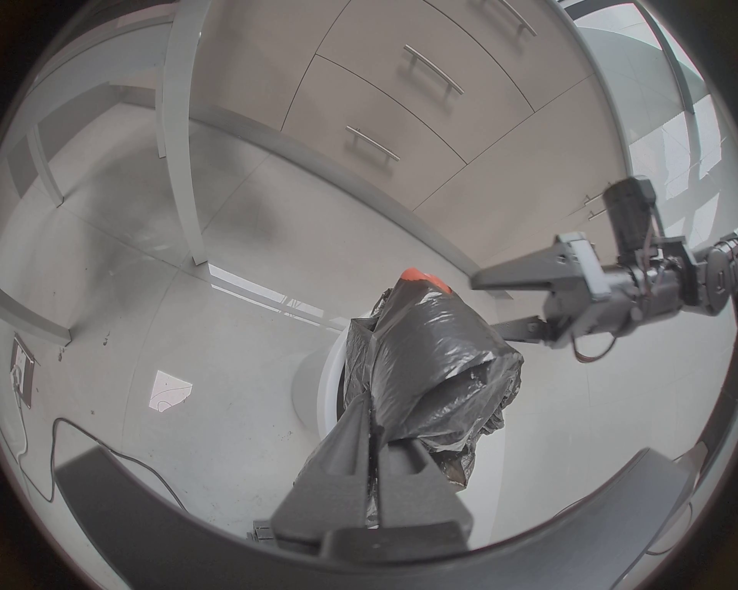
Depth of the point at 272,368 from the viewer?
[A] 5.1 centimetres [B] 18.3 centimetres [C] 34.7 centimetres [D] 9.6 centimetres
C

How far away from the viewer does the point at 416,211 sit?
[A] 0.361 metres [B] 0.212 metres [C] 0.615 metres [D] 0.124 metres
C

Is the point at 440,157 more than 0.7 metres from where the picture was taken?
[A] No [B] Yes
A

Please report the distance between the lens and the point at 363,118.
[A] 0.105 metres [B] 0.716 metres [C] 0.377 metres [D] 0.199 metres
C

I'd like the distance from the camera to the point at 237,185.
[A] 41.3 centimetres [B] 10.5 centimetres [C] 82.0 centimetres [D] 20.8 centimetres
A

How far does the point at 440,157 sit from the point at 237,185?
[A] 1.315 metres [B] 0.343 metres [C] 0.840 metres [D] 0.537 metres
D

